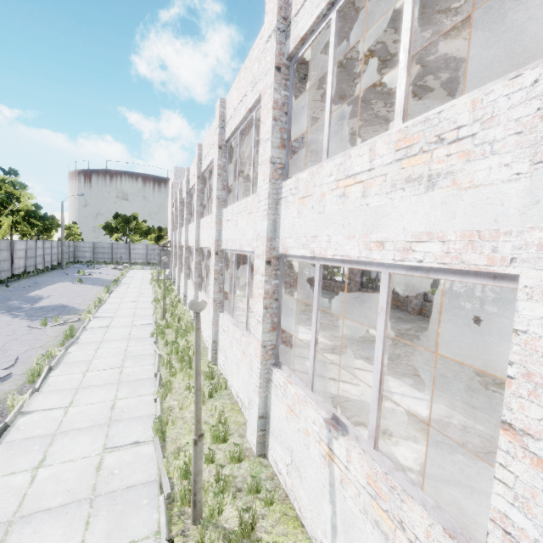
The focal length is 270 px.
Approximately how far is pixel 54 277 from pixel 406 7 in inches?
1416

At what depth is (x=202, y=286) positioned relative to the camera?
13.6 m

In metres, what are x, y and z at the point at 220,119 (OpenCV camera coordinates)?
(-1.68, -4.99, 8.90)

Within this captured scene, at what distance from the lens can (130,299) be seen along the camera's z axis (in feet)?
64.8

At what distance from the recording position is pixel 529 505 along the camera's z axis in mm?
1547

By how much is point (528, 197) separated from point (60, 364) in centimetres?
1187

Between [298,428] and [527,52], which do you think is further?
[527,52]

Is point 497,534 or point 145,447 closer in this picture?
point 497,534

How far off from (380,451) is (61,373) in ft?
31.1

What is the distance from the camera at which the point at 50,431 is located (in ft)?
19.3

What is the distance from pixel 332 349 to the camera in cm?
834

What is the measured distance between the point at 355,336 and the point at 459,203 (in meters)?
8.28

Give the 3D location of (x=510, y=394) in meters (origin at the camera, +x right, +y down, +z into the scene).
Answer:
(1.44, 0.74, 1.64)

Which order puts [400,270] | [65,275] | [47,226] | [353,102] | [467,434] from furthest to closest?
[47,226]
[65,275]
[353,102]
[467,434]
[400,270]

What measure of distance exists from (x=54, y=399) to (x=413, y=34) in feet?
32.8

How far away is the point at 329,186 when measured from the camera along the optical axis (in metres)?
3.65

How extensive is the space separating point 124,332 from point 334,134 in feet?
39.4

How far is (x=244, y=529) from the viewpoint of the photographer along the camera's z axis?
3879 millimetres

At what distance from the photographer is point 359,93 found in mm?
6379

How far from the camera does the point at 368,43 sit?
4.84 m

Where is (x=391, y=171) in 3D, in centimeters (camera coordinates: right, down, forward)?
(120, -100, 271)

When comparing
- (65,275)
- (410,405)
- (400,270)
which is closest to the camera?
(400,270)
